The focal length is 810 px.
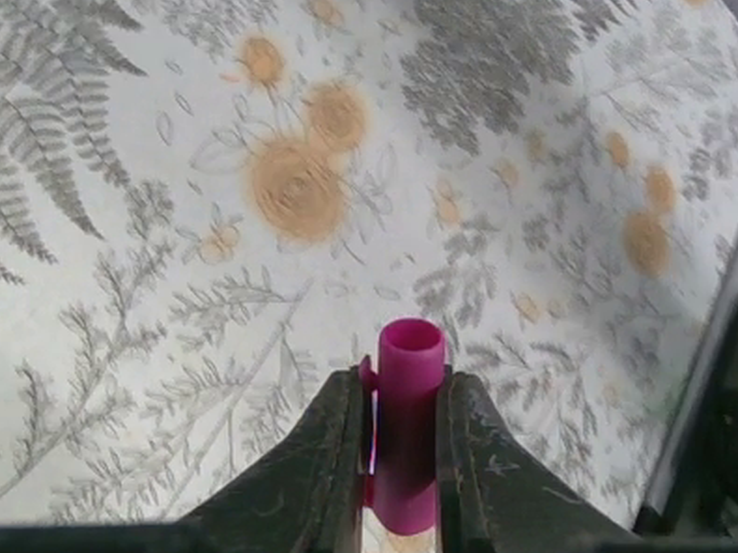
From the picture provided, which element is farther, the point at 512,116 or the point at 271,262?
the point at 512,116

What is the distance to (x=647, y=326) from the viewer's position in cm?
43.5

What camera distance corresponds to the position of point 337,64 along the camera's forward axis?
0.36m

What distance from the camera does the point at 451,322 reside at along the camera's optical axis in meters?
0.36

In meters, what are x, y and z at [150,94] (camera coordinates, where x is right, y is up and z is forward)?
(-0.081, 0.068, 0.308)

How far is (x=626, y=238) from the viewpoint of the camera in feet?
1.45

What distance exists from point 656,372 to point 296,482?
1.245 ft

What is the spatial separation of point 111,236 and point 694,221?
1.144 ft

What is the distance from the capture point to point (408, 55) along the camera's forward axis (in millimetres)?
385

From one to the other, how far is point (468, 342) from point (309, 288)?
0.270 feet

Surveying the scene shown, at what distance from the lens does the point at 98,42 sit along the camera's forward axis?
0.993 feet

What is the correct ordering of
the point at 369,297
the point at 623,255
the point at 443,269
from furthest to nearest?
the point at 623,255, the point at 443,269, the point at 369,297

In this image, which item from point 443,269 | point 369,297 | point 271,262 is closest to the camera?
point 271,262

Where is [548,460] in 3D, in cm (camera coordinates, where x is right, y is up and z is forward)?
(8.5, -8.7, 37.3)

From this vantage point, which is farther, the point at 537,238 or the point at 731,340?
the point at 731,340

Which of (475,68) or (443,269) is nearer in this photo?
(443,269)

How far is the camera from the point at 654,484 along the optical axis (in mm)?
408

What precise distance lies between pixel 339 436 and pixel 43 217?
0.20 m

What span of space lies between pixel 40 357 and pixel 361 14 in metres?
0.21

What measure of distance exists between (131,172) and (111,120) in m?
0.02

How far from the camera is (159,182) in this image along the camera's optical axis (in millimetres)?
303

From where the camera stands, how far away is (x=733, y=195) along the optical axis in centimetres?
51.2

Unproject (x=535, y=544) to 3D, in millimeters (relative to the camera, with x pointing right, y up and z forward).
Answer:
(15, -24, 71)
